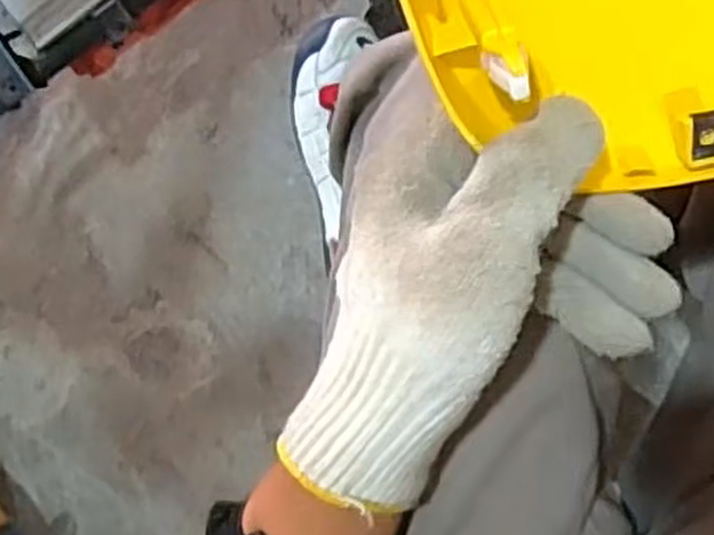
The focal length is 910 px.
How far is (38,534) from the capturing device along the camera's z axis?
0.88m

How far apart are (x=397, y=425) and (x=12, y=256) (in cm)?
68.9

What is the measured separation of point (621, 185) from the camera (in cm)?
31.9

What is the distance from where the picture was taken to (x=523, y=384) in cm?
34.7

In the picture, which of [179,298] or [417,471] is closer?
[417,471]

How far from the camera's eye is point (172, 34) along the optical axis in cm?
87.3

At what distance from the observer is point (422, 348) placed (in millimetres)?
280

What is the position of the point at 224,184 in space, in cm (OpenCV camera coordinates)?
(-12.6, -8.0, 86.4)

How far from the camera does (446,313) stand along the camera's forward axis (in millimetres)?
276

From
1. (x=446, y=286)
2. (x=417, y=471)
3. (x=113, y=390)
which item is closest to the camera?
(x=446, y=286)

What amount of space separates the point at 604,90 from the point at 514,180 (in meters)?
0.08

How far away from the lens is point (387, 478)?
30.0 centimetres

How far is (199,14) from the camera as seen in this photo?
2.865 feet

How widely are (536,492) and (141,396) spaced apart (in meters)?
0.58

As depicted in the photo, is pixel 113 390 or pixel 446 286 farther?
pixel 113 390

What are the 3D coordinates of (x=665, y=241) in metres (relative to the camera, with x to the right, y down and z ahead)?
(0.105, -0.009, 0.313)

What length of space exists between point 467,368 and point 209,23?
0.67 meters

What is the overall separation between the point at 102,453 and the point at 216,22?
0.43 m

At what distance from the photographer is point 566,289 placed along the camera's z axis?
1.046 ft

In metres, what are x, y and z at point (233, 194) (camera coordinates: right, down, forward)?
(-0.118, -0.070, 0.867)

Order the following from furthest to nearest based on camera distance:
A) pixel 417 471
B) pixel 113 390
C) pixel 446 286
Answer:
1. pixel 113 390
2. pixel 417 471
3. pixel 446 286

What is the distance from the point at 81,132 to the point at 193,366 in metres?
0.25

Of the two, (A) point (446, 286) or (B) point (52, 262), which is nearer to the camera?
(A) point (446, 286)
